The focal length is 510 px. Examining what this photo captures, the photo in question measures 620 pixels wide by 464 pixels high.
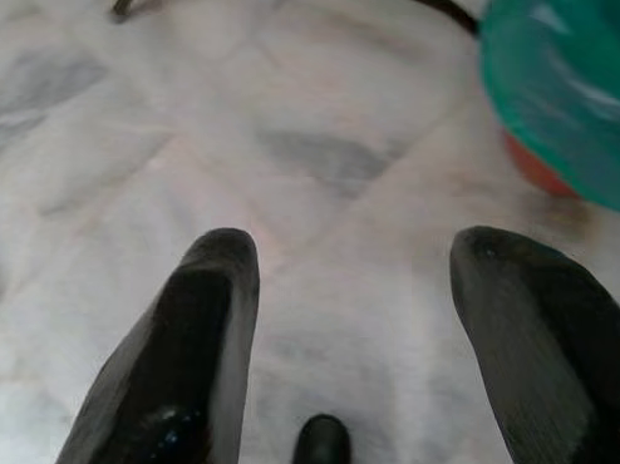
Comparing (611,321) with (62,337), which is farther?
(62,337)

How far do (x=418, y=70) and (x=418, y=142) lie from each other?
0.418 feet

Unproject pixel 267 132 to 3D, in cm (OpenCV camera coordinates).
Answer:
(-6.6, -15.4, 78.9)

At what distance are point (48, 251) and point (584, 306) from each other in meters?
0.82

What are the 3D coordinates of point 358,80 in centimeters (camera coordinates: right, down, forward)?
(7.5, -23.8, 80.6)

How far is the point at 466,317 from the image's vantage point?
96 mm

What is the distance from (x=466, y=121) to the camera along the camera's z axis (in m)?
0.78

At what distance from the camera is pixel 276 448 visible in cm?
63.7

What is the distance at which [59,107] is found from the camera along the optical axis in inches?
33.01

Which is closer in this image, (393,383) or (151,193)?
(393,383)

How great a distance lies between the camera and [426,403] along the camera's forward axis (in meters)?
0.63

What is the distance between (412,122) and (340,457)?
18.96 inches

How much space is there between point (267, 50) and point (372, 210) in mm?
327

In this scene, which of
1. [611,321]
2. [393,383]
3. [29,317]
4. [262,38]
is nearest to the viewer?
[611,321]

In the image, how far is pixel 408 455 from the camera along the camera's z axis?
0.62 metres

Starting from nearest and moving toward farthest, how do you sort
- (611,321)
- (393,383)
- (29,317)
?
(611,321) < (393,383) < (29,317)

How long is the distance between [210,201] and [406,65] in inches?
14.75

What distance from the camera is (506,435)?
0.268 feet

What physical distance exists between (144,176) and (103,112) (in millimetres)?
145

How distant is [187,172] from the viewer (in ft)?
2.56

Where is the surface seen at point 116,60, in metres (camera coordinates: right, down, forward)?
(-0.329, -0.290, 0.850)

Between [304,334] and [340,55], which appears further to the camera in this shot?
[340,55]

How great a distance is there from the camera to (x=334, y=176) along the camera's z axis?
0.75 metres
